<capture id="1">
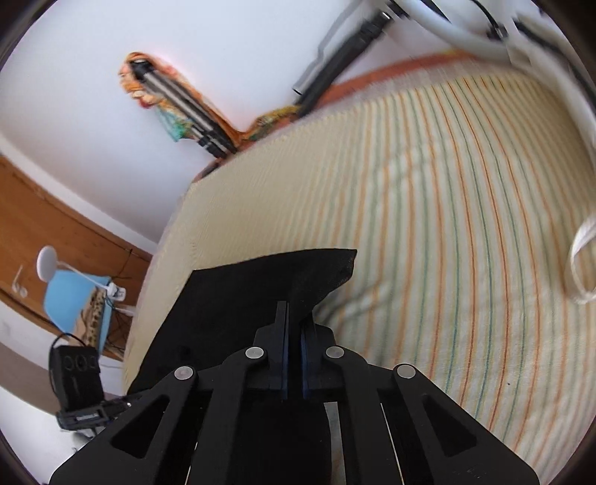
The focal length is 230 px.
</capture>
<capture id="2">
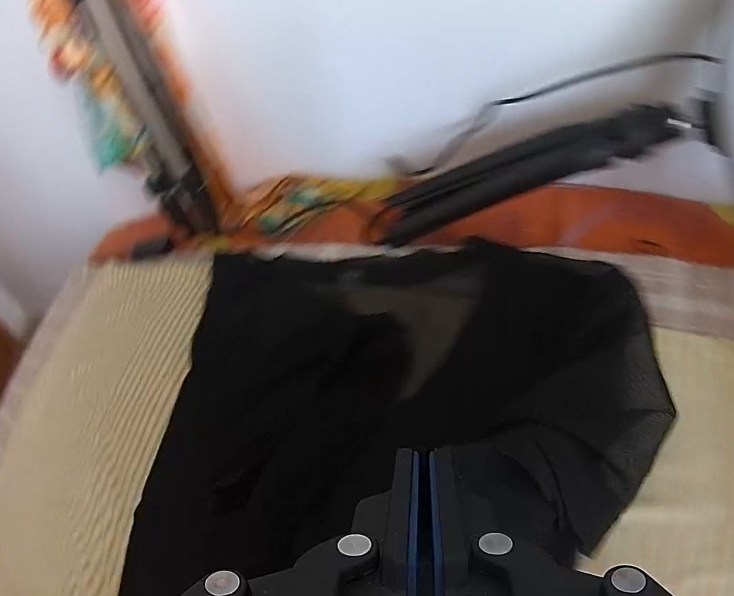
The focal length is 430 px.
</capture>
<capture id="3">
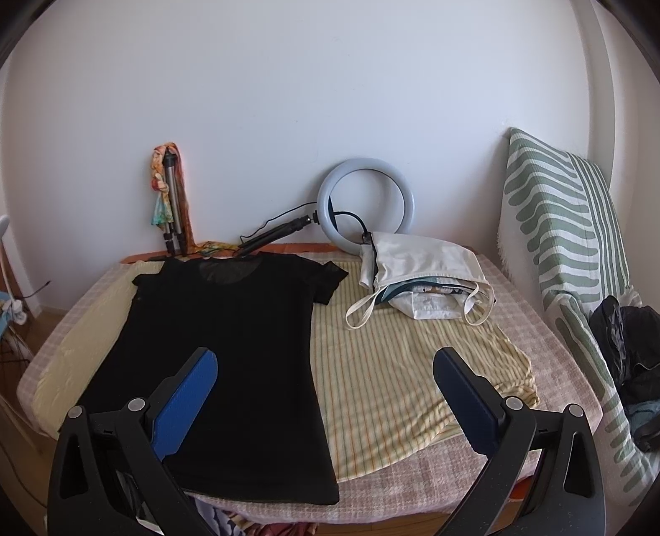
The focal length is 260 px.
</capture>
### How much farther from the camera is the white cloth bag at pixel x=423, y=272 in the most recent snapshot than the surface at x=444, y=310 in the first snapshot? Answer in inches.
15.3 inches

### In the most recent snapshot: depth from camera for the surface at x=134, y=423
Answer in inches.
about 1.9 inches

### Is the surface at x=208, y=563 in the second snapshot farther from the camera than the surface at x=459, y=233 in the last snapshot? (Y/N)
N

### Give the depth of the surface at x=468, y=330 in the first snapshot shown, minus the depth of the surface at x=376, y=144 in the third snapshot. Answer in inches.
-20.7 inches

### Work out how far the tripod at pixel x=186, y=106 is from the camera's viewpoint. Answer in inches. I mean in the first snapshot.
about 13.3 inches

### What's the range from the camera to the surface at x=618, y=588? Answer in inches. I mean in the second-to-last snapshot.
about 2.0 inches

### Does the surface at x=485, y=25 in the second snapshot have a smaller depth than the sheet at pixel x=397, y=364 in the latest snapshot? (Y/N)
Y

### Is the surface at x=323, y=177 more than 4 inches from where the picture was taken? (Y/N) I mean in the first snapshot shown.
Y

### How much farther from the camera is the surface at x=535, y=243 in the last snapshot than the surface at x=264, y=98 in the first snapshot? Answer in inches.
5.9 inches

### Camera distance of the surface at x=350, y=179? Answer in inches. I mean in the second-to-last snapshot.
about 14.3 inches

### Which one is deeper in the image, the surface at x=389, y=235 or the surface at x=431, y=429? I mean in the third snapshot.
the surface at x=389, y=235

